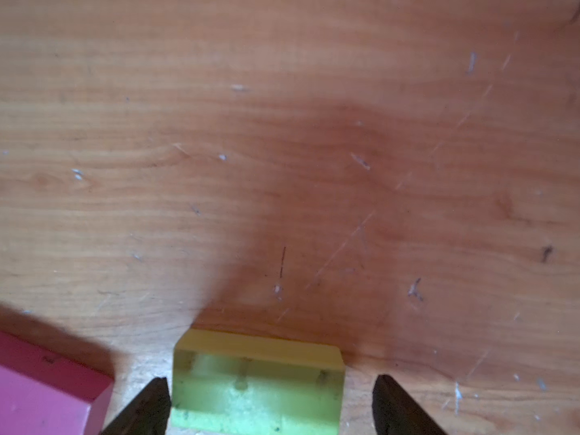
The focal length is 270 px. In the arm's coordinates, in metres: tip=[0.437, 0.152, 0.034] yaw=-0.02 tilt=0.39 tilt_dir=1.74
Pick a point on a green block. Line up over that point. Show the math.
Green block: pixel (253, 389)
Going straight down, the gripper lands at: (275, 394)
Offset right in the picture ≈ -0.007 m
Offset up in the picture ≈ 0.004 m
Picture right, in the arm's axes = (cos(yaw), sin(yaw)) = (cos(-0.02), sin(-0.02)) = (1.000, -0.020)
Picture up, in the arm's axes = (-sin(yaw), cos(yaw)) = (0.020, 1.000)
Move = offset right * picture right + offset up * picture up = -0.007 * (1.000, -0.020) + 0.004 * (0.020, 1.000) = (-0.007, 0.004) m
New position = tip + move = (0.437, 0.152) + (-0.007, 0.004) = (0.430, 0.156) m
Distance to move = sqrt((-0.007)^2 + 0.004^2) = 0.008 m
Lined up to begin with (within 0.02 m)? 0.008 < 0.02, so yes
